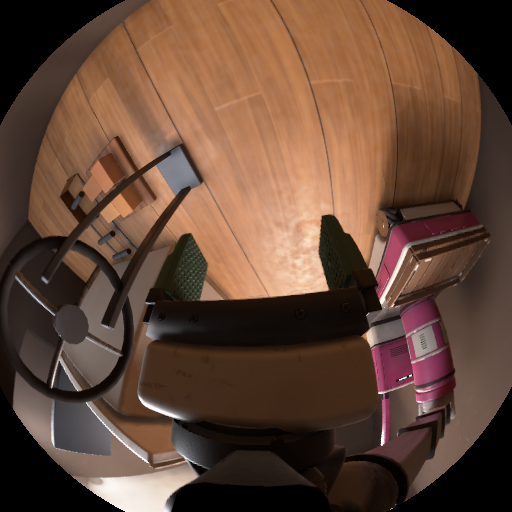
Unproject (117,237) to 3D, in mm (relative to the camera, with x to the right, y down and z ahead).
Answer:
(-797, -107, 771)

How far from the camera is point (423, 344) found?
43.7cm

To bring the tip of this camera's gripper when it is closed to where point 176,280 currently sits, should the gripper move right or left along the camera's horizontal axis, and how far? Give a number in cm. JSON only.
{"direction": "left", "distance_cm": 5.0}

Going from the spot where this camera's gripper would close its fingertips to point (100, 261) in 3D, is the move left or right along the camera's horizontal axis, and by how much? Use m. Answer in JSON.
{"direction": "left", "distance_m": 0.280}

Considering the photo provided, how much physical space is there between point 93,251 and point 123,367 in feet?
0.714

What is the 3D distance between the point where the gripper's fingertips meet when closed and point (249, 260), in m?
0.719

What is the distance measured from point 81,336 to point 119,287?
0.417 feet

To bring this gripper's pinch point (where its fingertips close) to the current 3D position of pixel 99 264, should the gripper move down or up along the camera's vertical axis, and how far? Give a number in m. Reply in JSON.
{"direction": "down", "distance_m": 0.026}

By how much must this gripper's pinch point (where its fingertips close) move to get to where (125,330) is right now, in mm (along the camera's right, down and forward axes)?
(-254, 155, 116)

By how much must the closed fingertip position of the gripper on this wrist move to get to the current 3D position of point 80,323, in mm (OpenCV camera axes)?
(-263, 111, 17)

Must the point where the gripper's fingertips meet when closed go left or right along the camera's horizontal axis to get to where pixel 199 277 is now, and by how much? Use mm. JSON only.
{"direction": "left", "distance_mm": 46}

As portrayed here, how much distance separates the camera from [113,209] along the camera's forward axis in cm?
50.8

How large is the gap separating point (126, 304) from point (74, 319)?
0.122 meters

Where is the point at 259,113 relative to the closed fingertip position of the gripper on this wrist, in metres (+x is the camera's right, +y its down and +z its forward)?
(0.009, -0.394, 0.244)

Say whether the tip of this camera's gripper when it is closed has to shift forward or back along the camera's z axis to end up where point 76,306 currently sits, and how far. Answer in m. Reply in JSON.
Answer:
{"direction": "forward", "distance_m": 0.018}

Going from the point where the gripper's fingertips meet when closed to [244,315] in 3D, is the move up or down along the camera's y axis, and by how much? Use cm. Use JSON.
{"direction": "down", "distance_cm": 3.3}

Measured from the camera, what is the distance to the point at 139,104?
31.2cm

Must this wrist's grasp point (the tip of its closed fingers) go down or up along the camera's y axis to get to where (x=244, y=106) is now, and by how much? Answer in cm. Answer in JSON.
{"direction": "up", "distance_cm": 41.1}

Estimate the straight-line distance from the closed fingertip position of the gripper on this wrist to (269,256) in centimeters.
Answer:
69.1

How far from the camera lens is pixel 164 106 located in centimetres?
33.7
